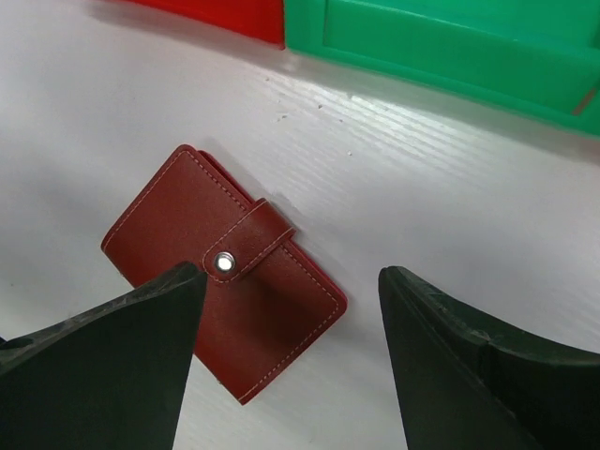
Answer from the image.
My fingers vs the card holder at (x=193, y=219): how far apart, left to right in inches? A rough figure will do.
Left 2 inches.

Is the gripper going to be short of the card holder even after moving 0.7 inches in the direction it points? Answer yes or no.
Yes.

